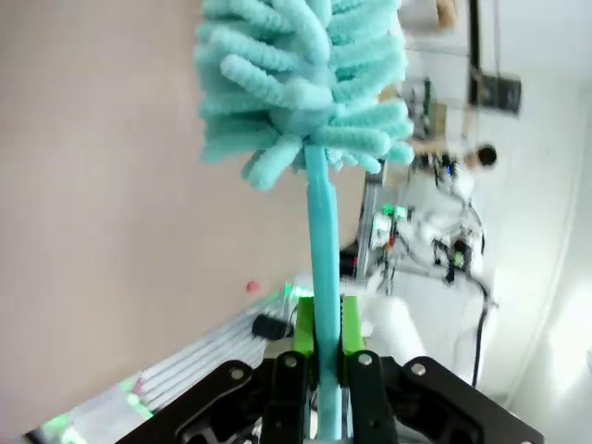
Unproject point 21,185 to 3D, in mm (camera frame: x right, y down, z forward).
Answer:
(-246, -37, 225)

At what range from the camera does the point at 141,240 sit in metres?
0.38

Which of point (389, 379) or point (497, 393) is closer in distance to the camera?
point (389, 379)

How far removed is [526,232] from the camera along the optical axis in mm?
3008

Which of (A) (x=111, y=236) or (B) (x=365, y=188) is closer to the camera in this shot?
(A) (x=111, y=236)

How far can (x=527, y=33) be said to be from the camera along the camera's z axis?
2536 mm

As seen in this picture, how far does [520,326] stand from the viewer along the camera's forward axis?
10.280 ft

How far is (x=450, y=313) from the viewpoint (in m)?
3.54

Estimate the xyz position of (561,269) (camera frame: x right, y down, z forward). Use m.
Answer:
(2.864, 0.460, 2.821)

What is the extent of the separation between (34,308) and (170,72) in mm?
306

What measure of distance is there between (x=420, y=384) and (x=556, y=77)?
398.8cm

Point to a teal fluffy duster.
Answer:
(301, 83)

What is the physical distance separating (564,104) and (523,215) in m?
1.32

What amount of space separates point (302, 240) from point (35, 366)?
2.074ft

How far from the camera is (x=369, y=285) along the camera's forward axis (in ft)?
7.26

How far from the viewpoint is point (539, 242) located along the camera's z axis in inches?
115.41

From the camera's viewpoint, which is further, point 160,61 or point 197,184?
point 197,184

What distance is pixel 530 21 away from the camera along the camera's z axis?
246.4cm
